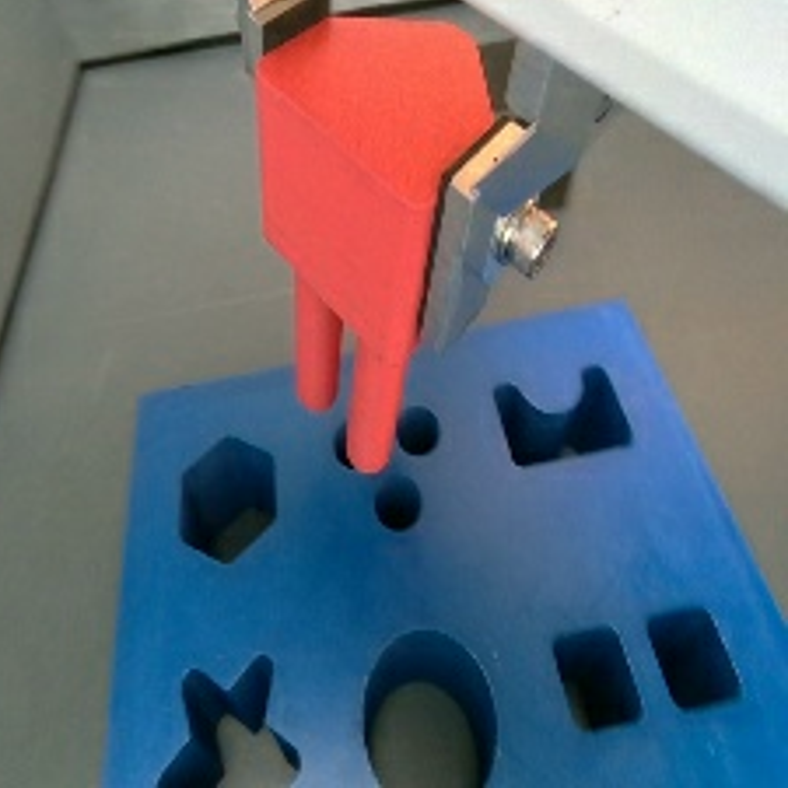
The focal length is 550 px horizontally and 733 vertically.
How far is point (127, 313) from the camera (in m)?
0.35
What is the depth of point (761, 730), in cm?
16.8
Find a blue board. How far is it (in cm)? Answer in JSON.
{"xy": [548, 541], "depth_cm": 20.3}
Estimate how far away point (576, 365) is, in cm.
24.0
